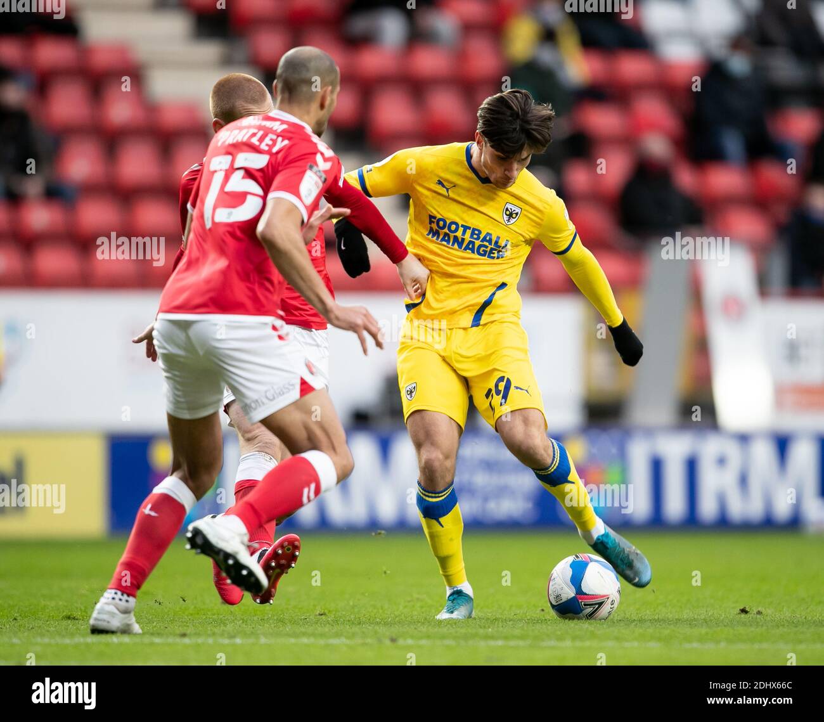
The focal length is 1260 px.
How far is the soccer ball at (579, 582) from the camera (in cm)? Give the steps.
Edge pixels: (546, 587), (620, 587)
Physical span ≈ 34.2 cm
Apparent span = 620 − 546 = 74 px
Distance = focal length × physical span / apparent span = 1260 × 34.2 / 74 = 582.3 cm
